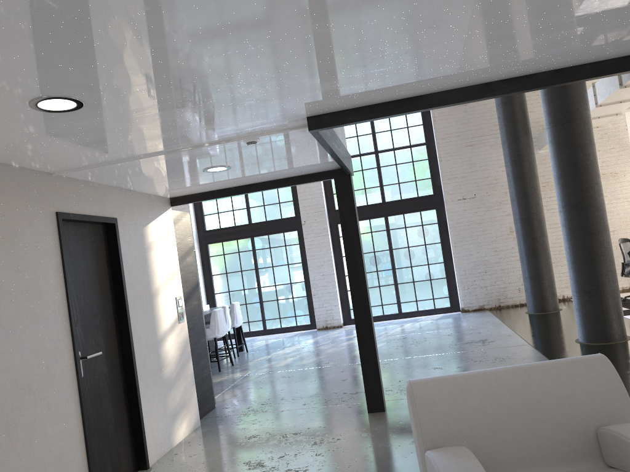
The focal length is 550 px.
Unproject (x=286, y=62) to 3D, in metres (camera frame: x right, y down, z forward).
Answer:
(-0.12, -0.77, 2.30)

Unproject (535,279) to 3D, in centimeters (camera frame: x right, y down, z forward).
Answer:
(386, 61, 954)

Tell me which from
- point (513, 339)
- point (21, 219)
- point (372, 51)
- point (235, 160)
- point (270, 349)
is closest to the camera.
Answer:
point (372, 51)

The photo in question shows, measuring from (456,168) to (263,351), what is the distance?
211 inches

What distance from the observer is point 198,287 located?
6060 millimetres

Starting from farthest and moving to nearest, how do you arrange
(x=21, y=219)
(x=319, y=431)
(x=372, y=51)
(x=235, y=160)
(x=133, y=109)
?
(x=319, y=431)
(x=235, y=160)
(x=21, y=219)
(x=133, y=109)
(x=372, y=51)

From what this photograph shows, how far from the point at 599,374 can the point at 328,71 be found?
191cm

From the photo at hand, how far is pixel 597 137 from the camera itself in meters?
10.7

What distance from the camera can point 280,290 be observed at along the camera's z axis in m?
12.1

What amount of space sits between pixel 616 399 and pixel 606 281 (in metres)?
4.46

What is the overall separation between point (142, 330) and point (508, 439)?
313 cm

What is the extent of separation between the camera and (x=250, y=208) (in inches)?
483

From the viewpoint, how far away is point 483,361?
253 inches

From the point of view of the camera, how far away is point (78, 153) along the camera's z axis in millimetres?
3293

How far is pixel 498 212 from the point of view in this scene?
36.1ft

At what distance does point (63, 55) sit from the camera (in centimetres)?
193

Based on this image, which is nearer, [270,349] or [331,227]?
[270,349]

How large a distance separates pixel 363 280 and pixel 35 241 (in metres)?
2.73

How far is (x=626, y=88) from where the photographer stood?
666 cm

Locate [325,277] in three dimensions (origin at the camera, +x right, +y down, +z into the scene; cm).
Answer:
(22, 70, 1162)

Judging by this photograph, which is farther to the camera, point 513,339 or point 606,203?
point 606,203

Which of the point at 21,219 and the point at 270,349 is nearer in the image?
the point at 21,219

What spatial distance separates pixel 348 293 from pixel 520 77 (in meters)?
9.09
